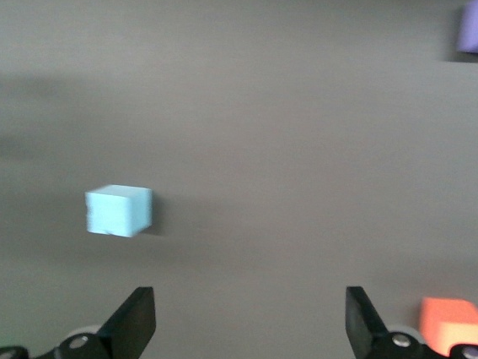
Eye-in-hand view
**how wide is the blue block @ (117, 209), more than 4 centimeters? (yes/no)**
yes

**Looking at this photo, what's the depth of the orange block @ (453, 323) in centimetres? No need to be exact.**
43 centimeters

